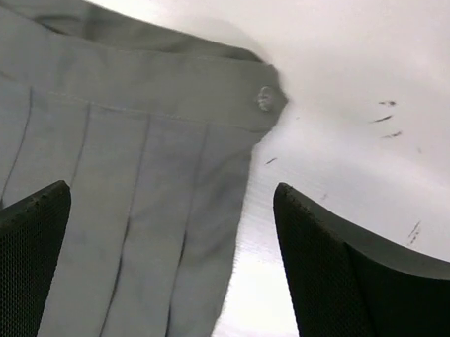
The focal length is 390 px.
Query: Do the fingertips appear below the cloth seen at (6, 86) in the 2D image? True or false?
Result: True.
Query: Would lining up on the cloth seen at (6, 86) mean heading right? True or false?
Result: False.
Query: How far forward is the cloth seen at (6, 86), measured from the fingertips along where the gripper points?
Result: 113 millimetres.
